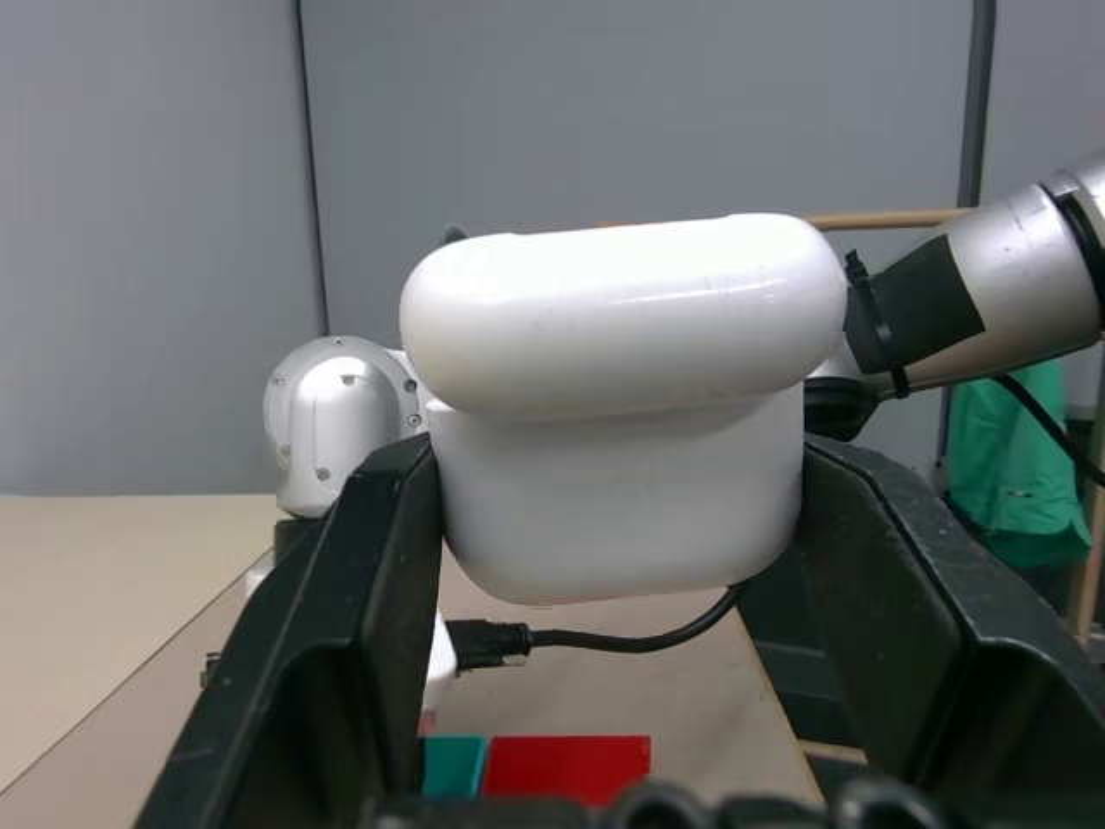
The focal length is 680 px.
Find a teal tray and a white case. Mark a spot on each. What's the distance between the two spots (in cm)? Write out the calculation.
Teal tray: at (454, 760), depth ≈ 29.5 cm
White case: at (620, 406), depth ≈ 8.1 cm
Offset in the image plane ≈ 15.9 cm
Depth offset = 29.5 - 8.1 = 21.4 cm
Total distance = sqrt(offset in the image plane^2 + depth offset^2) = sqrt(15.9^2 + 21.4^2) = 26.7 cm
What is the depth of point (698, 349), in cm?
7.5
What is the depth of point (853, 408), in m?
0.300
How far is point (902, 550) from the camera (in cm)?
6.7
